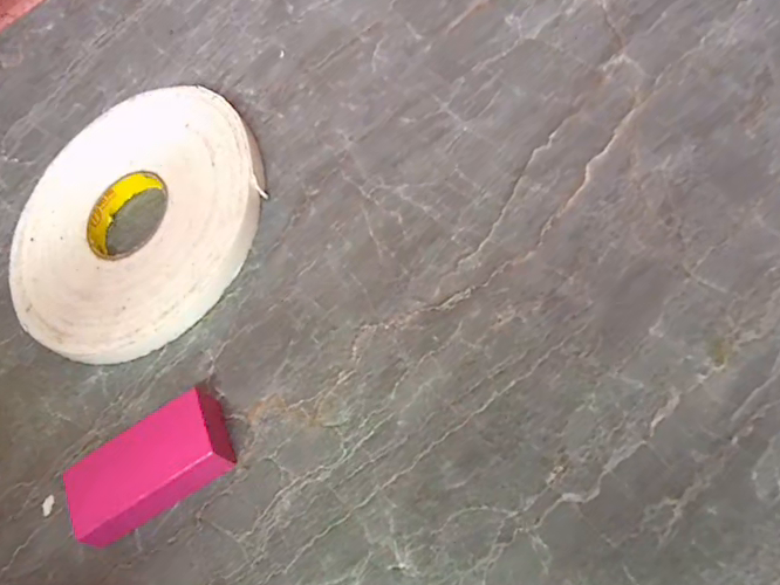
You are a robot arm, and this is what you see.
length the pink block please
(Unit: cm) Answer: Somewhere around 6.5 centimeters.
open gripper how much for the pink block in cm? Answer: 3.2 centimeters
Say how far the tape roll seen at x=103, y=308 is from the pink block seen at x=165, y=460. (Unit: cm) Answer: It's about 8.1 centimeters.
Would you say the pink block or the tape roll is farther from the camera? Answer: The farther one is the tape roll.
